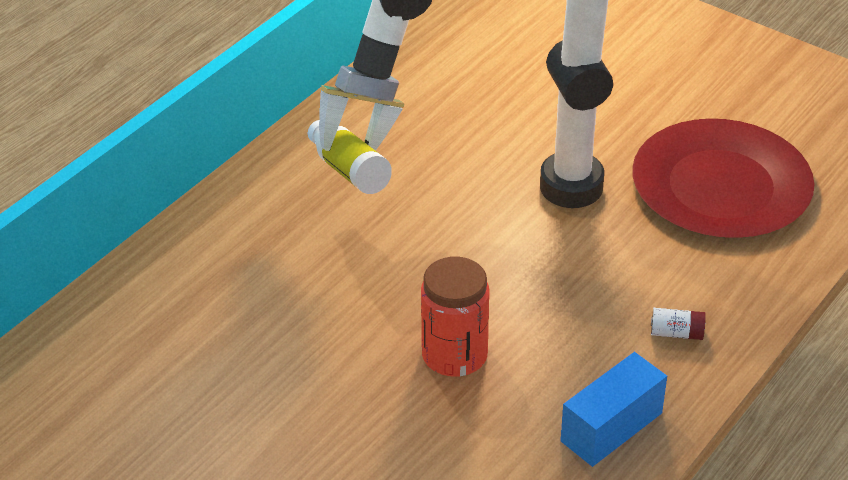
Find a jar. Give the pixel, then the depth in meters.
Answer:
(455, 316), 1.794 meters

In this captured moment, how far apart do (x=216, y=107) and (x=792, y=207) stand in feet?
2.46

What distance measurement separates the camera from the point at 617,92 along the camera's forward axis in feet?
7.38

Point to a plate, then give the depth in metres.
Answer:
(723, 178), 2.111 metres

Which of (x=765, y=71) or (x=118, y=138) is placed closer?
(x=118, y=138)

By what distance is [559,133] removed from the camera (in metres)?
2.03

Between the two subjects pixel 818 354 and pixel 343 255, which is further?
pixel 818 354

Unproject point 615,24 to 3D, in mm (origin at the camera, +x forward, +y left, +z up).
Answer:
(2367, -281, 316)

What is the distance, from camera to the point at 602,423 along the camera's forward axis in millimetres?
1736

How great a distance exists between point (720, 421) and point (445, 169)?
1.746 ft

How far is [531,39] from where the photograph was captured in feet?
7.68

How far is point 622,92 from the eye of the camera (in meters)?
2.25

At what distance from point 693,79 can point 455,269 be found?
0.63 m

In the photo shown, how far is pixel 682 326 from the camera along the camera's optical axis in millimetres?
1889

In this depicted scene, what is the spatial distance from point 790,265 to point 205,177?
76.3 centimetres

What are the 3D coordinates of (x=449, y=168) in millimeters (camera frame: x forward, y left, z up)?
(2138, -34, 95)

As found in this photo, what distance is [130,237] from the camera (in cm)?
204.7

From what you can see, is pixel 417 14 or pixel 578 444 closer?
pixel 578 444

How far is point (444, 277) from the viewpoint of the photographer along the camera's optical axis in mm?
1807
